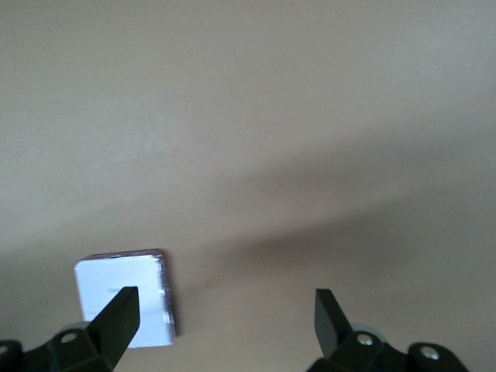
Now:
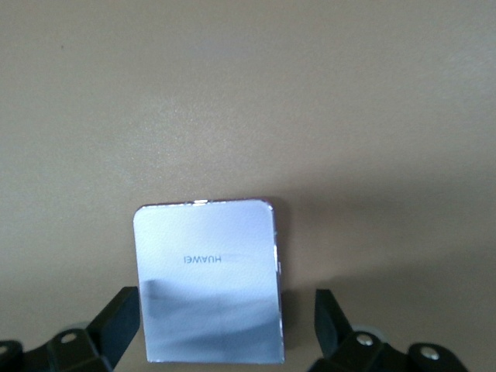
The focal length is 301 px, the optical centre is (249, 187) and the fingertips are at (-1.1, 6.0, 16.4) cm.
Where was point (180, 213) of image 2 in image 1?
[103, 264]
